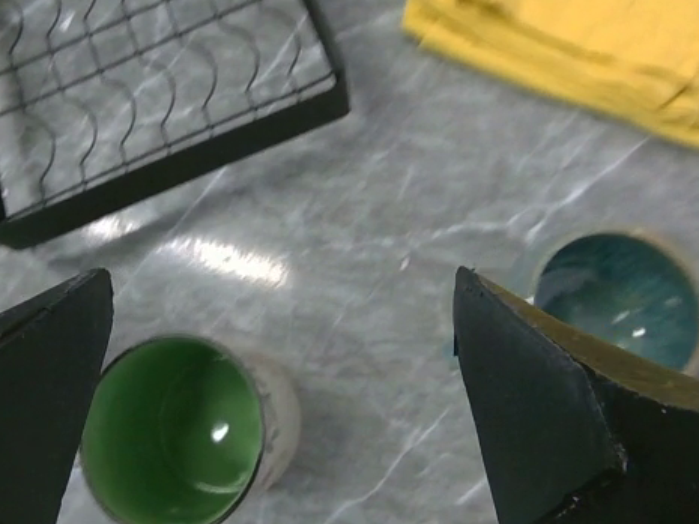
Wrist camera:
**whats the distance to the dish rack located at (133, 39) from the gripper fingers
Measure in cm. Round it. Number only.**
42

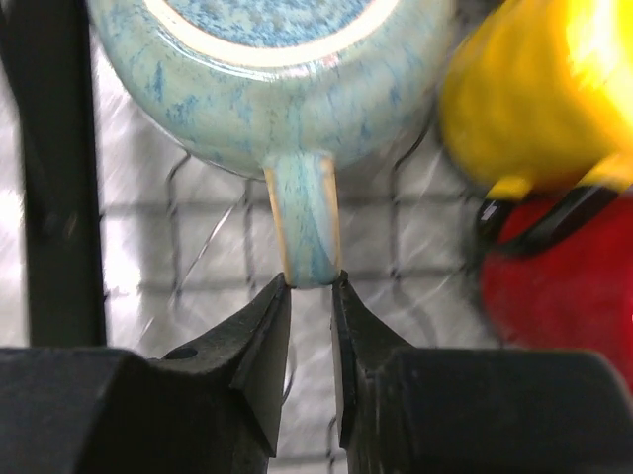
**whats the distance to the yellow mug from the gripper fingers
Measure in cm. Round it. Number only.**
10

